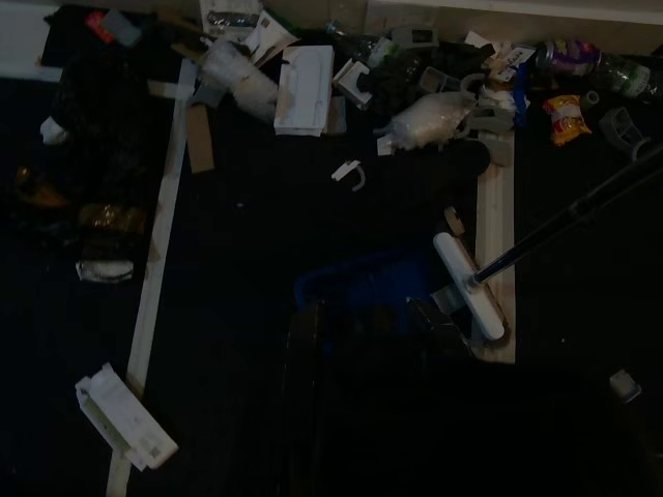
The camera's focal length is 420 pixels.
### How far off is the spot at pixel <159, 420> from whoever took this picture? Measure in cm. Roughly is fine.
~62 centimetres

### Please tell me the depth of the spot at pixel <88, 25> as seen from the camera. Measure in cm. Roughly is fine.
~72 centimetres

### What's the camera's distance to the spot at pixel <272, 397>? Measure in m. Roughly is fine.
~0.63 metres

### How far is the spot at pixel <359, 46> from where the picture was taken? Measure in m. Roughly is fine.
~0.70 metres

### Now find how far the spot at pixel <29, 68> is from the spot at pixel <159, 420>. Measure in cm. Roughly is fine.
~62 centimetres

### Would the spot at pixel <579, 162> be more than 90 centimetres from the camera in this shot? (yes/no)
No

